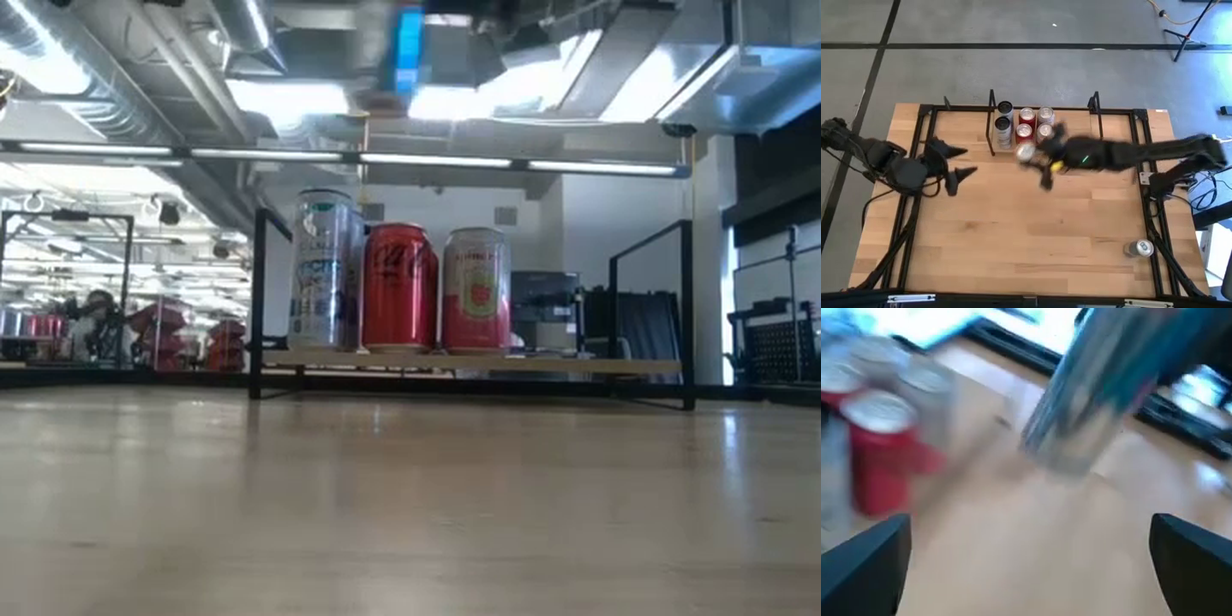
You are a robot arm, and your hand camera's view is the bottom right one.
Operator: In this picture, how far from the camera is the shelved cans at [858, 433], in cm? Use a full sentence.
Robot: Relative to the camera, the shelved cans at [858, 433] sits at a depth of 31.8 centimeters.
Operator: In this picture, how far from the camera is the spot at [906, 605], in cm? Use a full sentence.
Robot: Relative to the camera, the spot at [906, 605] sits at a depth of 39.0 centimeters.
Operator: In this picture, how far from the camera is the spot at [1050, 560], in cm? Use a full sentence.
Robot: Relative to the camera, the spot at [1050, 560] sits at a depth of 47.5 centimeters.
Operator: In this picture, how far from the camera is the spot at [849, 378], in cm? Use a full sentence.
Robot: Relative to the camera, the spot at [849, 378] sits at a depth of 35.5 centimeters.
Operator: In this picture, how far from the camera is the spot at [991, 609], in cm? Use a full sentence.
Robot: Relative to the camera, the spot at [991, 609] sits at a depth of 41.2 centimeters.
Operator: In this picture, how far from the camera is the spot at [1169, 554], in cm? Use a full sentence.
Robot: Relative to the camera, the spot at [1169, 554] sits at a depth of 9.8 centimeters.
